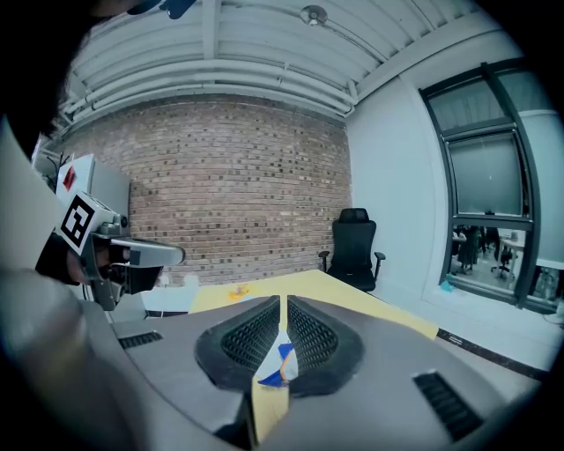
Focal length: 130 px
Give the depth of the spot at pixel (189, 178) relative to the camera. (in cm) 108.4 centimetres
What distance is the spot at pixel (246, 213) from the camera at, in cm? 130.0 centimetres
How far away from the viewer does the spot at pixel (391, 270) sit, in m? 1.203 metres
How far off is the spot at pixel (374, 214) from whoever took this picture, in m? 1.422 metres
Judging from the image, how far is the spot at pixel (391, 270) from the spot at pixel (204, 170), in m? 2.236 metres
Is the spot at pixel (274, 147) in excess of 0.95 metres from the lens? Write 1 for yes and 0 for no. 1
